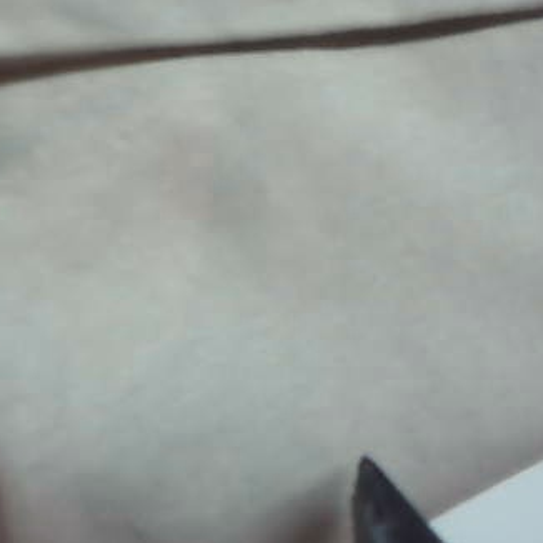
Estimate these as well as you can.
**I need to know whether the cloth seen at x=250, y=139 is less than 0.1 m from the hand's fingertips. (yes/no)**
yes

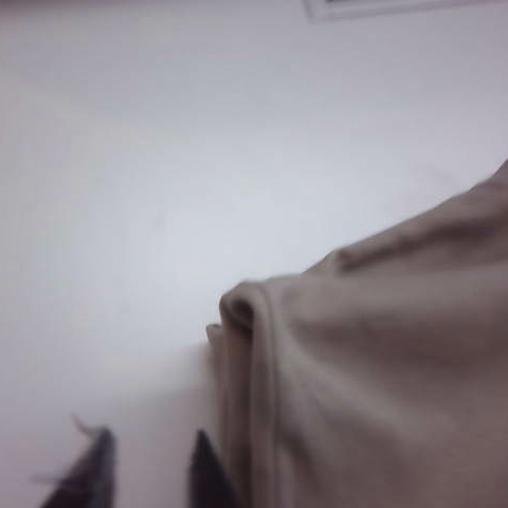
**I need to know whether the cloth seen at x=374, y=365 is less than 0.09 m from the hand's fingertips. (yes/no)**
no

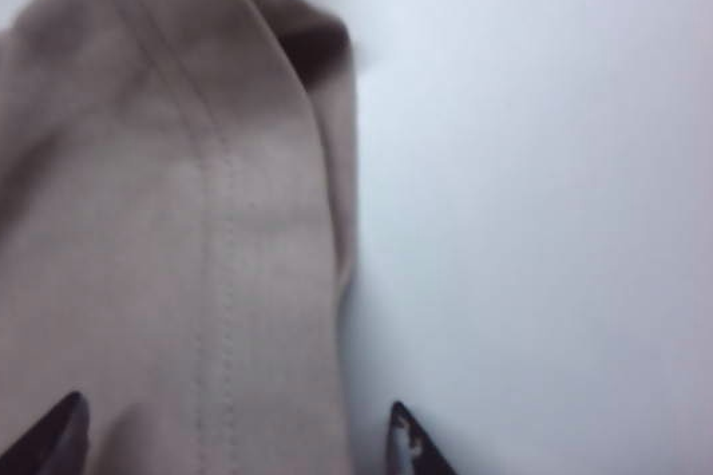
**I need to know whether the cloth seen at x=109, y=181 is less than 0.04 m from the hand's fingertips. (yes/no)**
no

